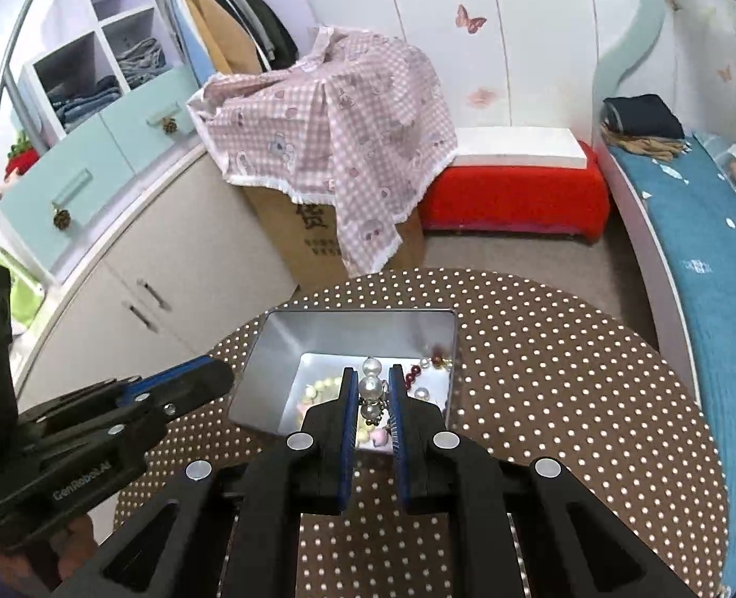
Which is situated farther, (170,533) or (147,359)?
(147,359)

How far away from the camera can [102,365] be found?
1.918 ft

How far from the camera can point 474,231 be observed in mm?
1372

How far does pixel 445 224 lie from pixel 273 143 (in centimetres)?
80.2

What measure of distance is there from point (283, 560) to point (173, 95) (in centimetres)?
116.4

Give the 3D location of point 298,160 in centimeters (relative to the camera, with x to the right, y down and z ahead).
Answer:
(-17.2, -34.5, 74.9)

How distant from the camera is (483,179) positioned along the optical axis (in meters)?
1.104

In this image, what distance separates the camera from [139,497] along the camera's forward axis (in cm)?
23.1

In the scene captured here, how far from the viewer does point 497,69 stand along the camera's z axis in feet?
3.364

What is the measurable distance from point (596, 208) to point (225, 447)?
1.349m

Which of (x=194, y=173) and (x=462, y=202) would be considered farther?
(x=462, y=202)

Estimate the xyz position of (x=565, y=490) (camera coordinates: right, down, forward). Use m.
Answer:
(0.045, 0.044, 0.055)

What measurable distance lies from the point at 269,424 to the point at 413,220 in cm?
107.7

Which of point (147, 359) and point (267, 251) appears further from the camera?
point (267, 251)

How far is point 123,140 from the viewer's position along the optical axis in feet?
2.111

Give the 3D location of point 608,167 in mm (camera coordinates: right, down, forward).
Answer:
(927, -510, 933)

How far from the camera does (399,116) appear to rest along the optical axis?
876 millimetres

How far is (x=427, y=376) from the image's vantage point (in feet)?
0.813

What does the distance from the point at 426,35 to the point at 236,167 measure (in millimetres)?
940

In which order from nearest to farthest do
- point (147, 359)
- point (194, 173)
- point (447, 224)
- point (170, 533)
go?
point (170, 533)
point (147, 359)
point (194, 173)
point (447, 224)

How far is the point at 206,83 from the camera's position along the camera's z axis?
713mm

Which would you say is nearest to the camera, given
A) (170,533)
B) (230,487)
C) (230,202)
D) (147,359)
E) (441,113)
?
(170,533)

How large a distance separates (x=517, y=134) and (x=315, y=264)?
98.6 cm
